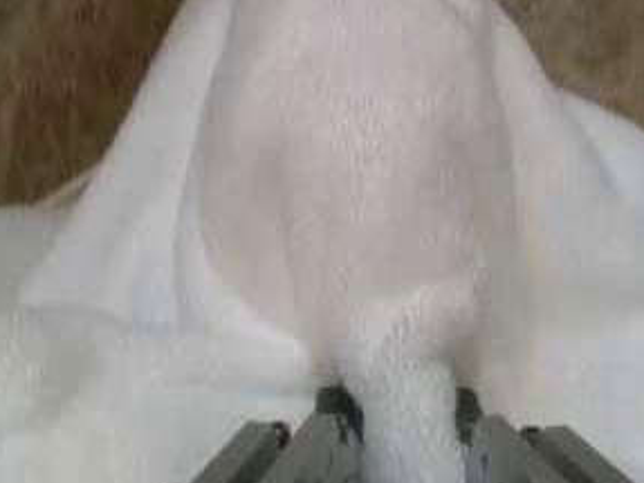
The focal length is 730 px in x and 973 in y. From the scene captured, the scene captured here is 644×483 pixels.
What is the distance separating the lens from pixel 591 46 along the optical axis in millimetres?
375

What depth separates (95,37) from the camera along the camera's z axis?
1.008ft

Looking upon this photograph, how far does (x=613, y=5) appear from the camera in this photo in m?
0.397

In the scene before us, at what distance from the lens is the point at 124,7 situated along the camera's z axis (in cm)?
31.1
